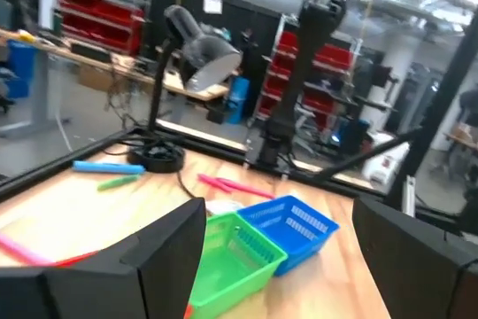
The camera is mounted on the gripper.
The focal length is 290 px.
Operator: Under 30 in from my fingertips to the pink marker at column 12, row 248? Answer in JSON.
Robot: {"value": true}
